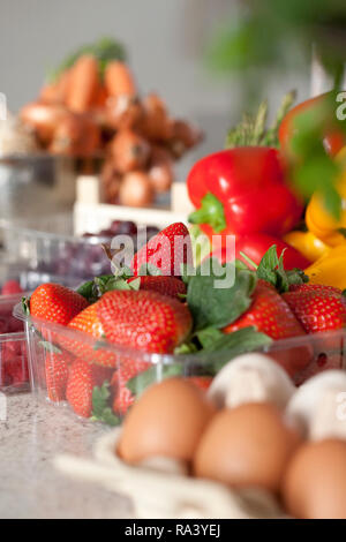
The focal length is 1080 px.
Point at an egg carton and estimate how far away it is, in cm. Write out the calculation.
Location: (167, 488)
Edges: (57, 458), (285, 516)
Size in the image = sqrt((285 - 57)^2 + (516 - 458)^2) = 235 px
Actual size: about 9.5 cm
Depth = focal length * actual size / size in the image = 1080 * 9.5 / 235 = 43.7 cm
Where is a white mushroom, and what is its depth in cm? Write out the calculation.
Location: (252, 382)
Edges: (210, 386), (291, 381)
Size in the image = sqrt((291 - 210)^2 + (386 - 381)^2) = 81 px
Actual size: about 3.6 cm
Depth = focal length * actual size / size in the image = 1080 * 3.6 / 81 = 48.0 cm
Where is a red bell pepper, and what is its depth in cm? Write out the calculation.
Location: (242, 193)
Edges: (187, 182), (301, 204)
Size in the image = sqrt((301 - 187)^2 + (204 - 182)^2) = 116 px
Actual size: about 9.6 cm
Depth = focal length * actual size / size in the image = 1080 * 9.6 / 116 = 89.4 cm
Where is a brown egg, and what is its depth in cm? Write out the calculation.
Location: (247, 446)
Edges: (194, 463), (296, 433)
Size in the image = sqrt((296 - 194)^2 + (463 - 433)^2) = 106 px
Actual size: about 4.4 cm
Depth = focal length * actual size / size in the image = 1080 * 4.4 / 106 = 44.8 cm
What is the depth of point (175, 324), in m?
0.532
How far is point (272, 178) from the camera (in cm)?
87.6
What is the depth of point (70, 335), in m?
0.554
